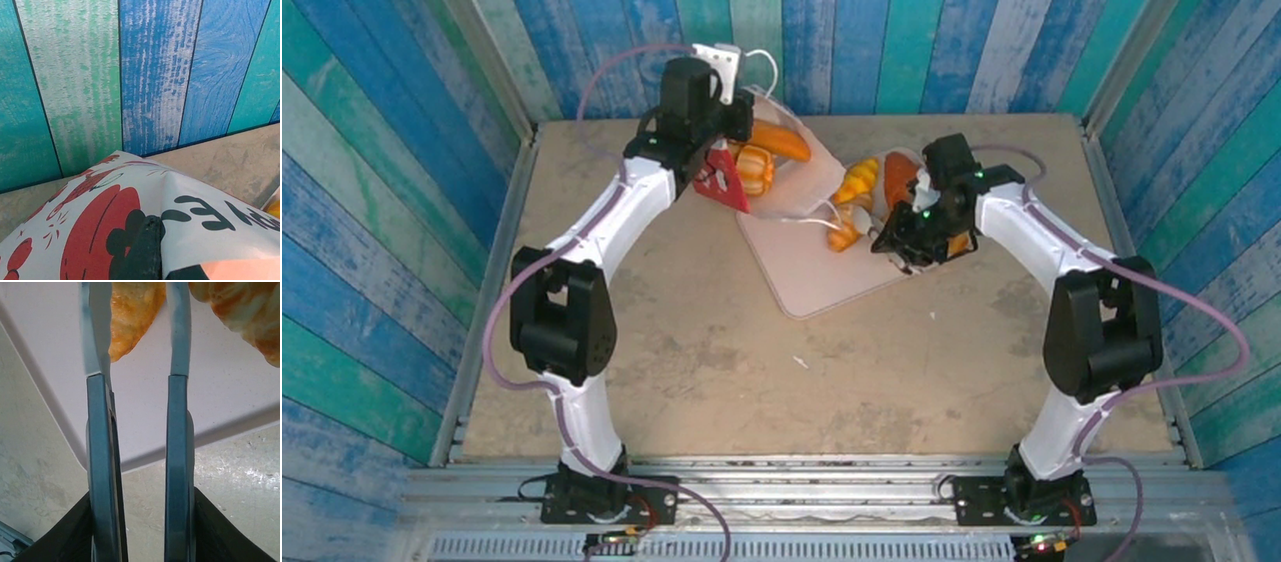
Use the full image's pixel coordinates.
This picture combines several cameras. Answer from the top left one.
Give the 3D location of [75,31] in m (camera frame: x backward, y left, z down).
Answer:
(-0.289, 0.065, -0.109)

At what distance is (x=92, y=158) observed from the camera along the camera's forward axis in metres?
0.43

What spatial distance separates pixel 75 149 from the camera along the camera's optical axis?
1.350 ft

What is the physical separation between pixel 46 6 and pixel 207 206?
244 millimetres

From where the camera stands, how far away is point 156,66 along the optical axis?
0.35 metres

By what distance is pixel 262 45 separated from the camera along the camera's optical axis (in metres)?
0.38

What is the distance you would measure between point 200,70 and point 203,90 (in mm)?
38

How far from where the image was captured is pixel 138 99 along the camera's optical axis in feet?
1.25

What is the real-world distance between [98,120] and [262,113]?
0.973 ft

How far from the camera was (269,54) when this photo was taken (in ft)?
1.31

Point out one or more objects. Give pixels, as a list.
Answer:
- bag (92, 226)

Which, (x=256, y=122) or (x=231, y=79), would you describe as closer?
(x=231, y=79)

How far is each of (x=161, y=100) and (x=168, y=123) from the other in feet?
0.16

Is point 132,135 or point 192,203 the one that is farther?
point 132,135

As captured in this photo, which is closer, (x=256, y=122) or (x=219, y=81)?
(x=219, y=81)

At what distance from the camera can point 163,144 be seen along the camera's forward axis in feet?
1.54

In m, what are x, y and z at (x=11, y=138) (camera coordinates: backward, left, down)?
(-0.361, 0.157, -0.002)

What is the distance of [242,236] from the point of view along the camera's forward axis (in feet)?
0.30
